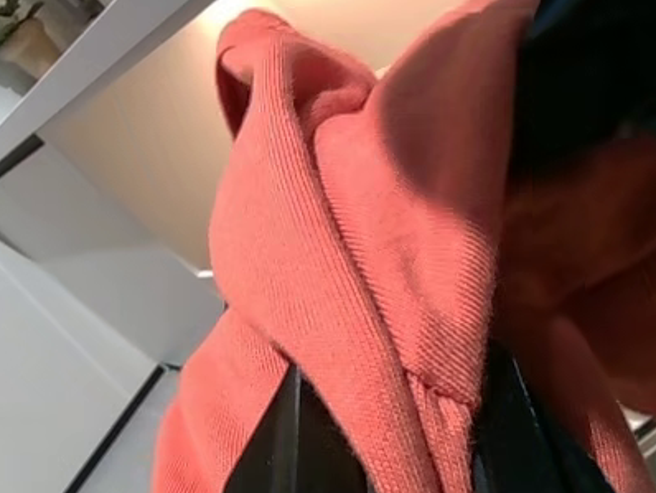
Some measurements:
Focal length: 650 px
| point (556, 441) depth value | 8.2 cm |
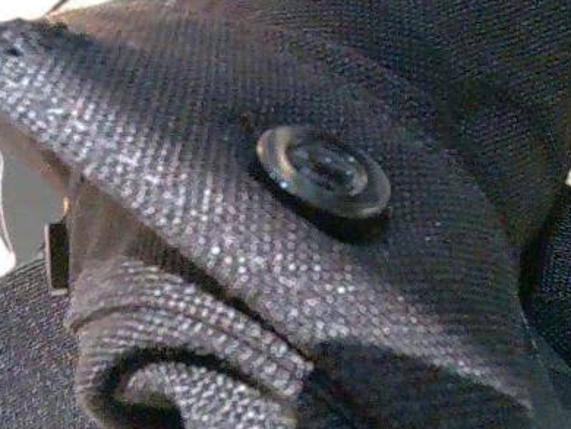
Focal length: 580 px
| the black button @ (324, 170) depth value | 7.0 cm |
